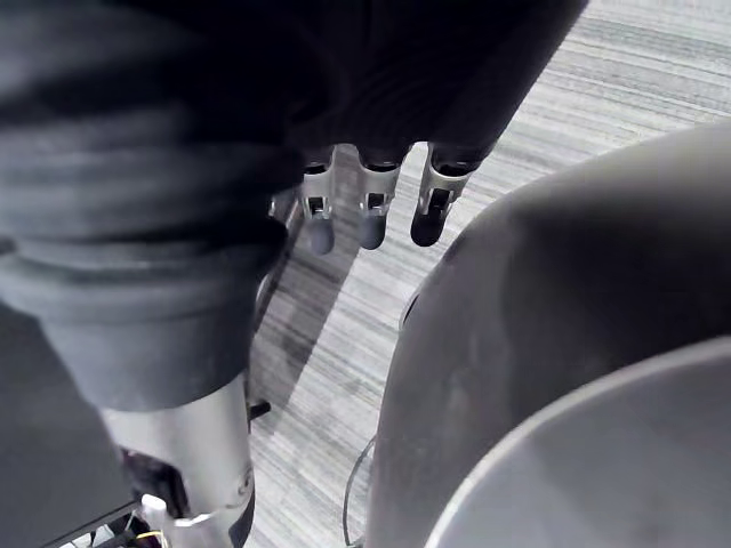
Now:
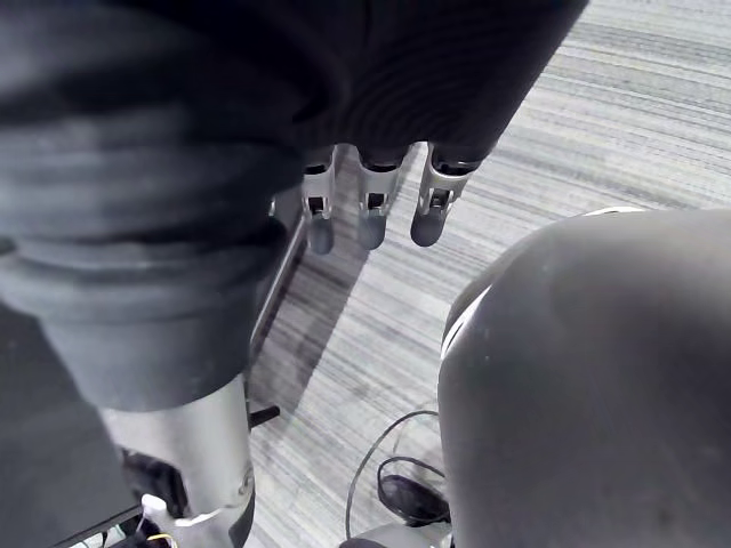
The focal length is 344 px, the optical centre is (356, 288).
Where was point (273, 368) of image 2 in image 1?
[263, 363]
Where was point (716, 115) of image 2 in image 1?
[703, 111]
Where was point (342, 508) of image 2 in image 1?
[334, 504]
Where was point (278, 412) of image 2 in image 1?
[268, 408]
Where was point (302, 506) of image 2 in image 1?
[293, 501]
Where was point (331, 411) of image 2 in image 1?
[322, 406]
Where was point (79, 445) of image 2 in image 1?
[64, 445]
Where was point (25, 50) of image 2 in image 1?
on the gripper
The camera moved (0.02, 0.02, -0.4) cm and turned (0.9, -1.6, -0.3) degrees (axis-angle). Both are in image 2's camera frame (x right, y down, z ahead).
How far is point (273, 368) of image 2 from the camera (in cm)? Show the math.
In image 1: (263, 363)
Lens distortion: small
Corrected for the turn = (263, 363) rotated by (-0.9, 1.6, 0.3) degrees = (273, 368)
Disparity in x = 273 − 273 = 0 px, too small to triangulate
Depth ≈ 77.2 cm
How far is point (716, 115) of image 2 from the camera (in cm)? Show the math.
In image 1: (703, 111)
Lens distortion: too large to triangulate
Depth ≈ 45.7 cm
